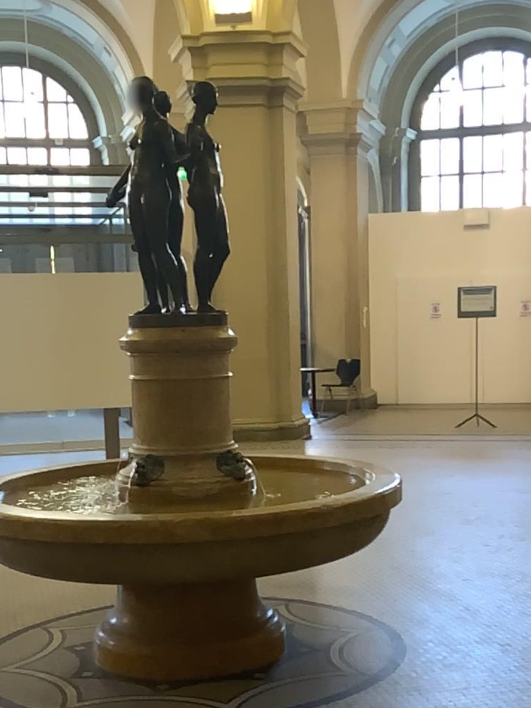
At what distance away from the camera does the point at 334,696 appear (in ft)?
14.6

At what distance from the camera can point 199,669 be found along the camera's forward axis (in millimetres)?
4687

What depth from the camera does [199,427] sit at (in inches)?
195

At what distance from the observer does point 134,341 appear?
495cm

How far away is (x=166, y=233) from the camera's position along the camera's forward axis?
4978 millimetres

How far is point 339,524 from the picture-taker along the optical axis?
4594 mm

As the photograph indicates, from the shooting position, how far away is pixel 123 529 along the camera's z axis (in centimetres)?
439
